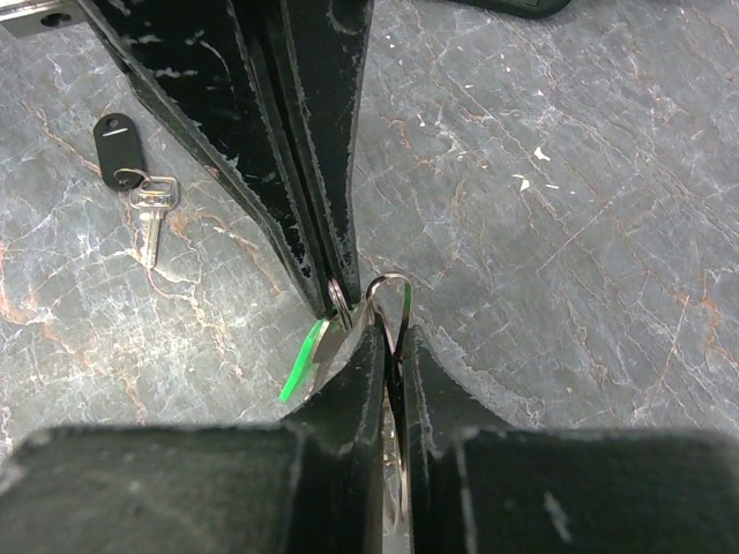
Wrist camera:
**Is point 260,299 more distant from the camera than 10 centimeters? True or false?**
True.

